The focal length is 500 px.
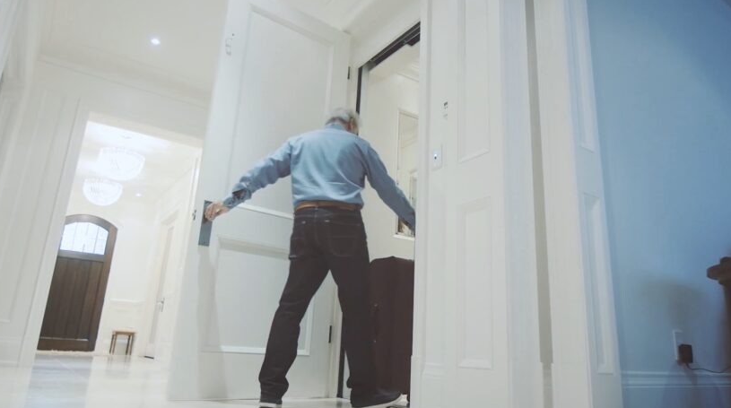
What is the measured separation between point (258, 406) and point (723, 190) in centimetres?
245

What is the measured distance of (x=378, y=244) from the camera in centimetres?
312

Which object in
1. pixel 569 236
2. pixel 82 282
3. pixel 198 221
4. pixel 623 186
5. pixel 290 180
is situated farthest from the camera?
pixel 82 282

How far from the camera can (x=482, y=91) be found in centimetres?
174

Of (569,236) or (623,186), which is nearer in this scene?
(569,236)

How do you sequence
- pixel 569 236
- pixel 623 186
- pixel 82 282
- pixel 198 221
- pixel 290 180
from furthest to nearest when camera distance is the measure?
pixel 82 282, pixel 290 180, pixel 198 221, pixel 623 186, pixel 569 236

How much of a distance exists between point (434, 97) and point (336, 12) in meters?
1.76

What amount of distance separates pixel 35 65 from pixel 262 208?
325 cm

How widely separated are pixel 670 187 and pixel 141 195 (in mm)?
9126

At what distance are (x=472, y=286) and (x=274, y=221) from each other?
1476mm

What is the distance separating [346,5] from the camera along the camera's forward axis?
343 centimetres

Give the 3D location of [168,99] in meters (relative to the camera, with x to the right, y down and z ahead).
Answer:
(-2.00, -1.07, 5.19)

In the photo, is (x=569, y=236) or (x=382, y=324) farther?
(x=382, y=324)

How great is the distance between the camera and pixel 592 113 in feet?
5.61

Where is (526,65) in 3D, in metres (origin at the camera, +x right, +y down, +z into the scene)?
(0.57, -0.49, 1.73)

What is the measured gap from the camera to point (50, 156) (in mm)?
4423

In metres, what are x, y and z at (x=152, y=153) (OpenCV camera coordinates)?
(-3.15, -0.75, 7.61)

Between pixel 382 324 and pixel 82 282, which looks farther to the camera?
pixel 82 282

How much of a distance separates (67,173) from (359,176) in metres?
3.29

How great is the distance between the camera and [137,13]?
412 centimetres

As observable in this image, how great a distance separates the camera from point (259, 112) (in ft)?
9.51

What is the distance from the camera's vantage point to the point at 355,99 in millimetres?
3357

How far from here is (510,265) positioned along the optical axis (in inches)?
58.7
